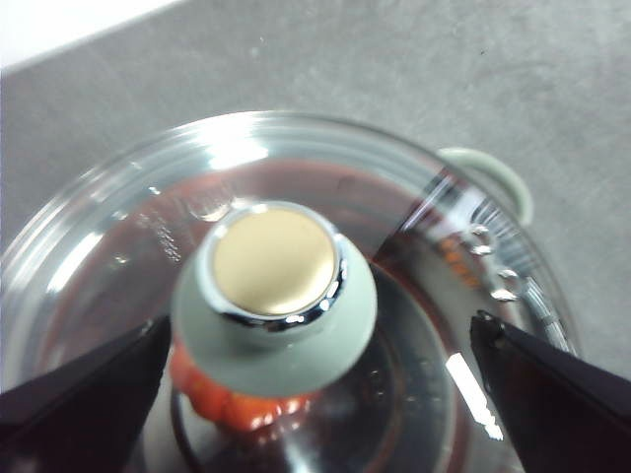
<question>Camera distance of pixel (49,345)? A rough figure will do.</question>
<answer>20 cm.</answer>
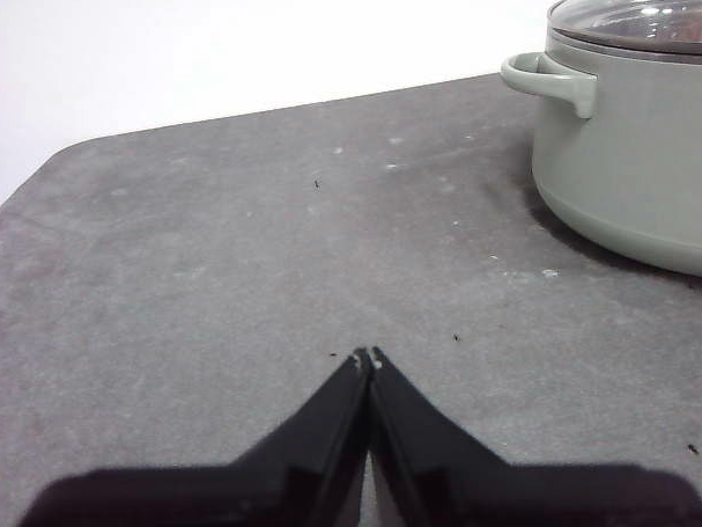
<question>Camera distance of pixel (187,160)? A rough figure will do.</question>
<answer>61 cm.</answer>
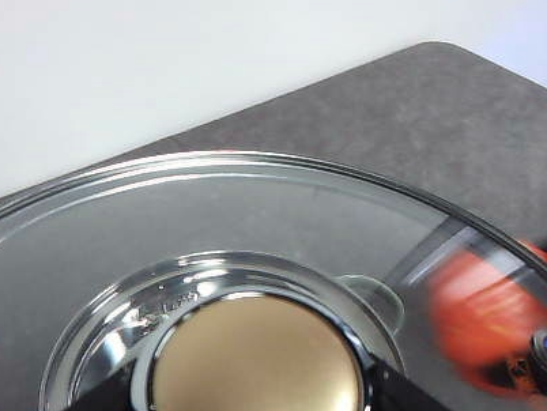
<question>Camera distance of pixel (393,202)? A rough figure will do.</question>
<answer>22 cm.</answer>
